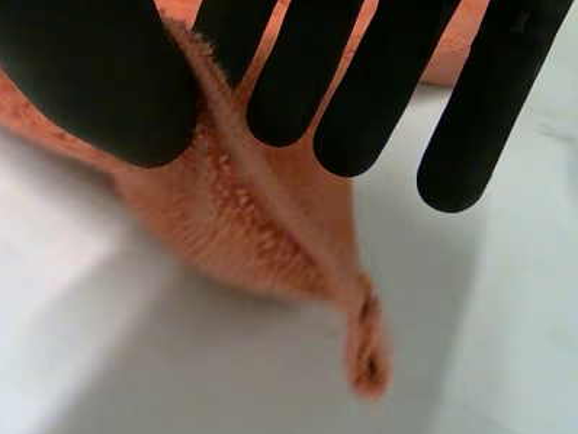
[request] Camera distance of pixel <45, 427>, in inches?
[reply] Approx. 4.8 in.
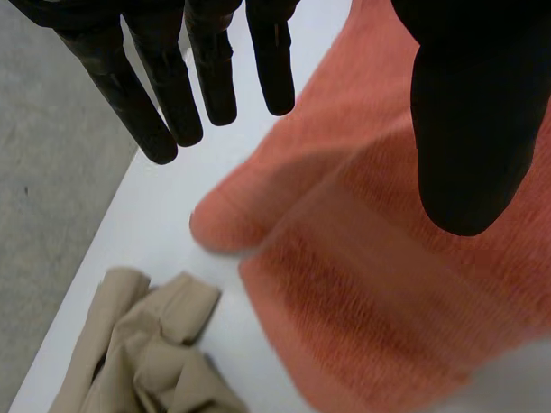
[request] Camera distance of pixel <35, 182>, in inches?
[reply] Approx. 18.1 in.
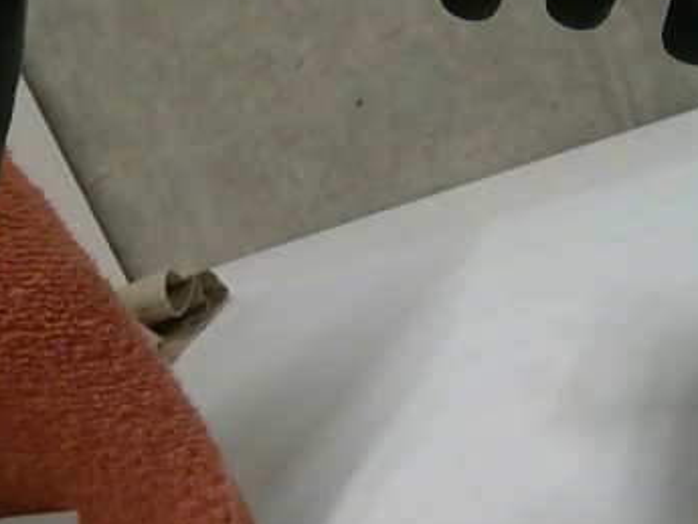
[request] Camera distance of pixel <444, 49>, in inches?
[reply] Approx. 26.4 in.
